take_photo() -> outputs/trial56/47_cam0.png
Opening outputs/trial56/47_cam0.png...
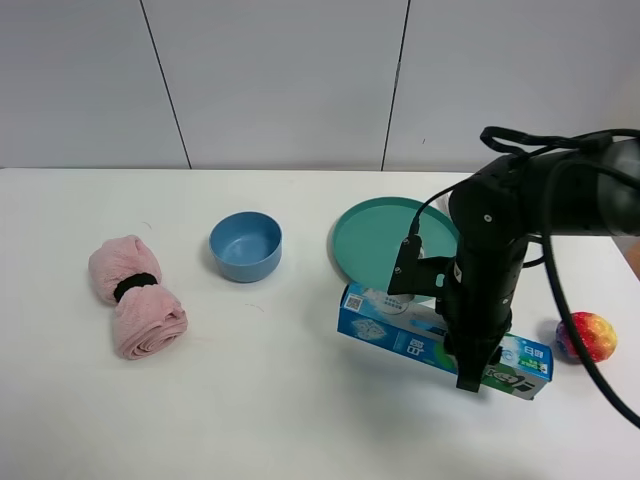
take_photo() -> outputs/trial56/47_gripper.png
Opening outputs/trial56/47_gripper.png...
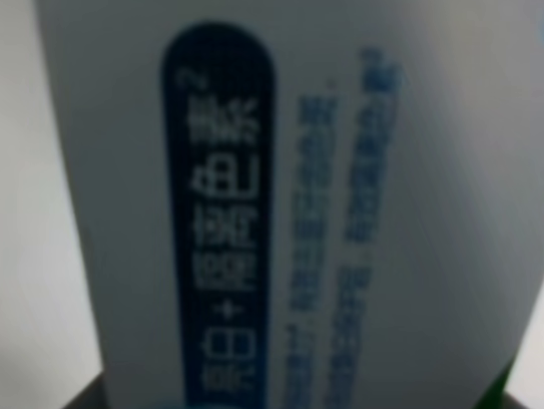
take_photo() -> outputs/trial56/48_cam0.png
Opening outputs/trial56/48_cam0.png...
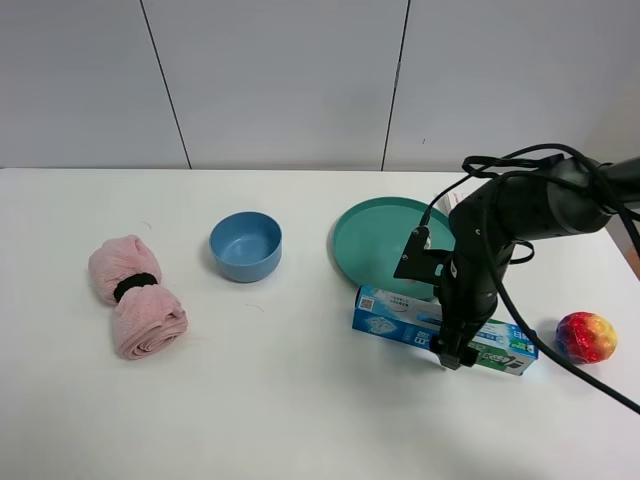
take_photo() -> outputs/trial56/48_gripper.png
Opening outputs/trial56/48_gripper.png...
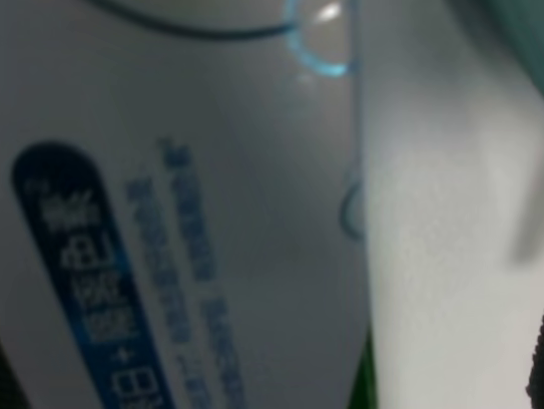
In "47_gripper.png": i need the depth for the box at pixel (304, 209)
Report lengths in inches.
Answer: 3 in.
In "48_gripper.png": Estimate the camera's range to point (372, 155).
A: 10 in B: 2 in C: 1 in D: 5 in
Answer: D
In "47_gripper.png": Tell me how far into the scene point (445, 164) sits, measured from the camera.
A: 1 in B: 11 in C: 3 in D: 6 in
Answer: C
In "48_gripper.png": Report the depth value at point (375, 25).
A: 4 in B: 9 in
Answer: A
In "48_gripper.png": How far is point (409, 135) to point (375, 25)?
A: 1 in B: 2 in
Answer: A
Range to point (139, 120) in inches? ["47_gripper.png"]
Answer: 3 in.
